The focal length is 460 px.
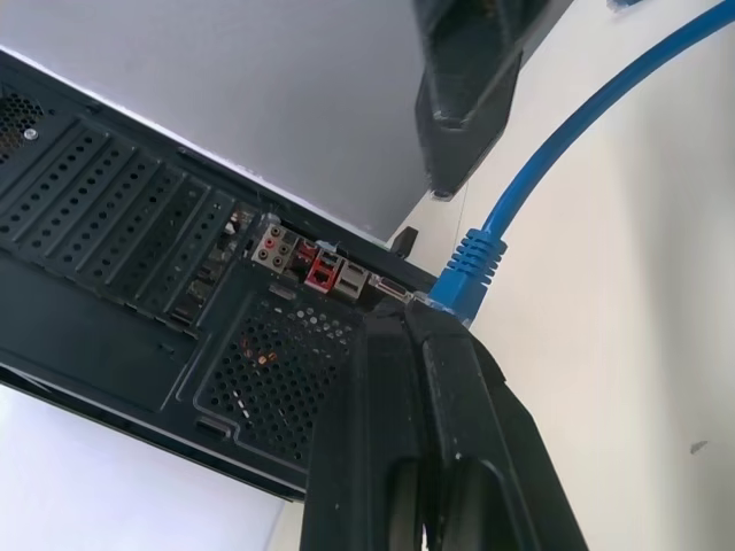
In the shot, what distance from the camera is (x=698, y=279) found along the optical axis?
173 mm

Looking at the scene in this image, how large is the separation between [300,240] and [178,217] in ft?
0.332

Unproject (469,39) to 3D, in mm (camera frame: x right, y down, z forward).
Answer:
(18, -42, 80)

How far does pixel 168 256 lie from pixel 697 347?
32.2 centimetres

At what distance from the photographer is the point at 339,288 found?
1.089ft

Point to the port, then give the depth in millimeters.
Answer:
(324,268), 334 millimeters

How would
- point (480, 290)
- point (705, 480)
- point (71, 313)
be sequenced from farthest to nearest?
point (71, 313), point (705, 480), point (480, 290)

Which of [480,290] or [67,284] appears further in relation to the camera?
[67,284]

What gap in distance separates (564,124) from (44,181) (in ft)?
1.220

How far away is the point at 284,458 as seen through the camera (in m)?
0.275

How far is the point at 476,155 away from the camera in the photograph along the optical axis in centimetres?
10.7

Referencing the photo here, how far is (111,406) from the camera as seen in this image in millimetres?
272

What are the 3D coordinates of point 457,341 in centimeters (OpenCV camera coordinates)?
(1.5, 1.1, 7.3)

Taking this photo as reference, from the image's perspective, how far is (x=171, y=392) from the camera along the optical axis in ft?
0.902

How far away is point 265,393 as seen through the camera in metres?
0.288

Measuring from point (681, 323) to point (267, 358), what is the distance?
22.8cm

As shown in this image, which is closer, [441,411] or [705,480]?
[441,411]

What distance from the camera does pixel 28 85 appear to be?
359 millimetres
